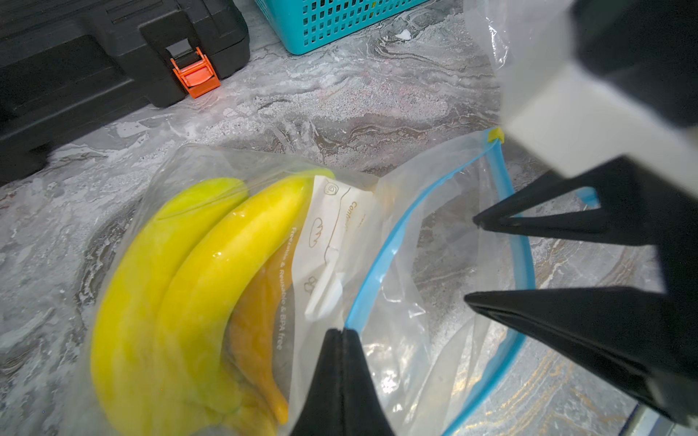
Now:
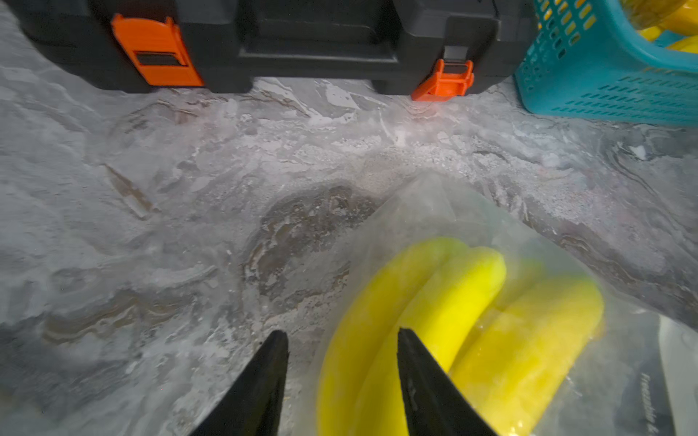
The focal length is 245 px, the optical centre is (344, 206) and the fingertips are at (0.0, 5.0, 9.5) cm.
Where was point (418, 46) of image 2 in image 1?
[132, 60]
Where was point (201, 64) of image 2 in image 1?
out of view
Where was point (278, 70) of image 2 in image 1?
[40, 137]
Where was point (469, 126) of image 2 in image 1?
[249, 92]
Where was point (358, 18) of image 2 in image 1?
[96, 65]
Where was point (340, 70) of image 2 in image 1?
[94, 110]
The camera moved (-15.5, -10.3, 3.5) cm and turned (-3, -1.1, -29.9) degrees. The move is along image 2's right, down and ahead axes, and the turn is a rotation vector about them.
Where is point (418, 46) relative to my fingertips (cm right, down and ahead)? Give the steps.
Same point in image 1: (132, 60)
Lens distortion: small
Corrected for the turn = (132, 60) rotated by (3, 1.1, 29.9) degrees = (237, -45)
Disparity in x = 237 − 418 = -181 px
Pixels from centre = 237 − 344 = -107 px
Depth = (focal length × move right − pixels from centre × move ahead) / disparity = (245 × (-15.5) − (-107) × 3.5) / (-181) = (-3797.5 − (-374.5)) / (-181) = -3423 / (-181) = 18.9 cm
Right of the camera ≈ 5.8 cm
Down from the camera ≈ -11.5 cm
From the fingertips = (right, down, depth) − fingertips = (5.8, -11.5, 18.9) − (0.0, 5.0, 9.5) = (5.8, -16.5, 9.4) cm
Between the fingers? no
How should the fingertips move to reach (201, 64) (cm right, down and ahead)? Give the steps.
Same point in image 1: out of view, so can't triangulate
Estimated depth ≈ 17.1 cm
Right of the camera ≈ -10.0 cm
Down from the camera ≈ -9.3 cm
From the fingertips = (right, down, depth) − fingertips = (-10.0, -9.3, 17.1) − (0.0, 5.0, 9.5) = (-10.0, -14.3, 7.6) cm
Between the fingers? no
